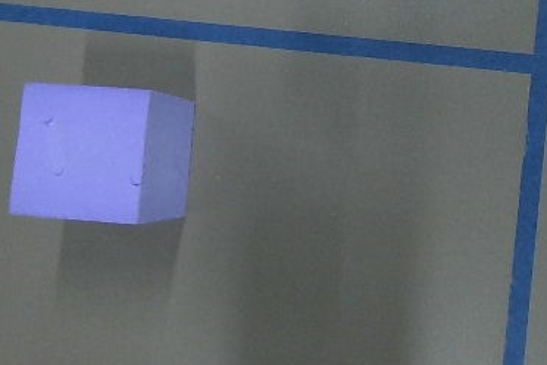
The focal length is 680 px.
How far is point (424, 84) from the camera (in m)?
0.36
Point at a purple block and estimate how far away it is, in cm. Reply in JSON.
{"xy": [103, 153], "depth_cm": 30.7}
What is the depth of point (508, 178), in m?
0.35
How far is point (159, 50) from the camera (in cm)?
37.4
